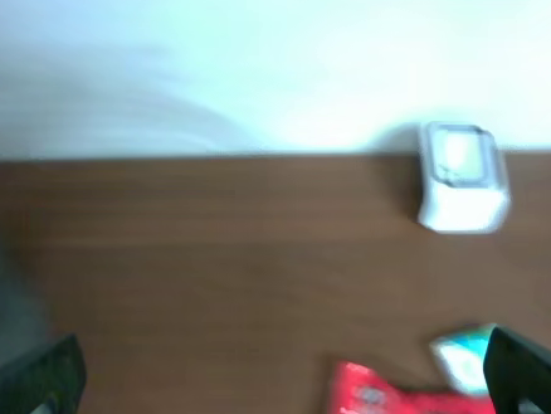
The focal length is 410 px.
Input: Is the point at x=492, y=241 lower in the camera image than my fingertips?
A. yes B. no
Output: B. no
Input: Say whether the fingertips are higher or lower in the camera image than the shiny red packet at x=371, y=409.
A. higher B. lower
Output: A. higher
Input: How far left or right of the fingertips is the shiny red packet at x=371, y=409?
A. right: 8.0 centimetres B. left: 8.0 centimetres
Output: A. right: 8.0 centimetres
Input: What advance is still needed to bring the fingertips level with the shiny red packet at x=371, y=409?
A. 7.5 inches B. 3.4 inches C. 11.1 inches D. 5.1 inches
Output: A. 7.5 inches
